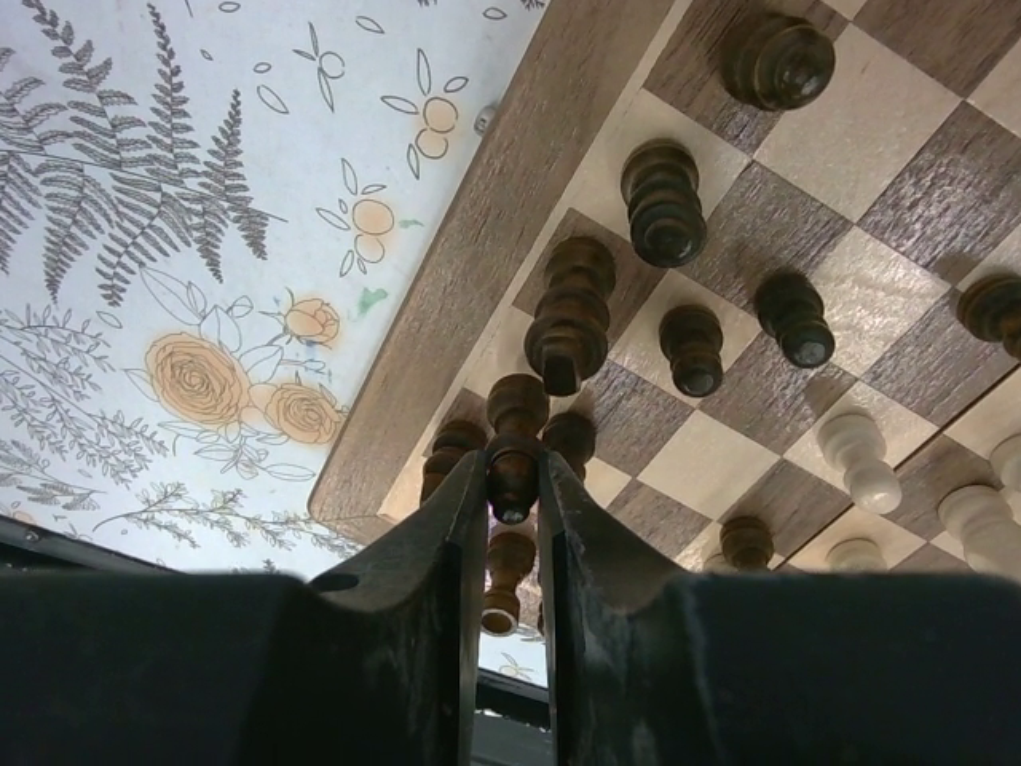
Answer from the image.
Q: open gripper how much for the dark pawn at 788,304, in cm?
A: About 1.3 cm.
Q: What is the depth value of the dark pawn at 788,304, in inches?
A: About 5.7 in.
